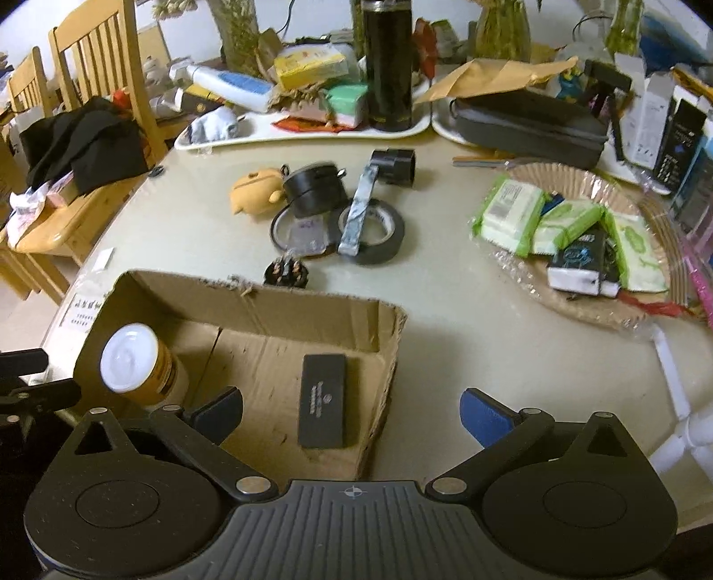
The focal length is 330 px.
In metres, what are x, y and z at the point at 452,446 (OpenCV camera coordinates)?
(0.072, 0.098, 0.220)

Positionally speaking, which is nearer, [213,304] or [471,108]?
[213,304]

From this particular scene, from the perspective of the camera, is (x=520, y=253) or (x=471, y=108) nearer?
(x=520, y=253)

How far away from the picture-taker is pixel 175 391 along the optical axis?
23.1 centimetres

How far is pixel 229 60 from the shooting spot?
479 mm

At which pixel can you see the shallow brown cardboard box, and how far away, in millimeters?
[285, 312], 233 millimeters

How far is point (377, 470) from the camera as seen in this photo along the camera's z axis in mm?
217

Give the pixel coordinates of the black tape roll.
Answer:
[379,232]

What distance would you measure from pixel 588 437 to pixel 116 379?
26.6 centimetres

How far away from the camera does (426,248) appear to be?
31.5 centimetres

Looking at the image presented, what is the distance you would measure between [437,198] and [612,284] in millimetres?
210

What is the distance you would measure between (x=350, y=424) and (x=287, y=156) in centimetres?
36.4

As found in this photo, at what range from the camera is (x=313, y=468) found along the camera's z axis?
0.215 metres

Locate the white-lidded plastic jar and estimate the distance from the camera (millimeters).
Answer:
(133,362), 203 millimeters

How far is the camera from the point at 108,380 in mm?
194

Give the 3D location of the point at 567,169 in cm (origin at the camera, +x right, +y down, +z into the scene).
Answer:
(26.6, -17.4, 32.5)

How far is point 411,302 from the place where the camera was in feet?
0.937

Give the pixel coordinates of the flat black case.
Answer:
(321, 401)

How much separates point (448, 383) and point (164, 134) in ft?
3.315

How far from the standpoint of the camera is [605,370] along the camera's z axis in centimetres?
22.7

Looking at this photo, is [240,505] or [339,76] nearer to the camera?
[240,505]
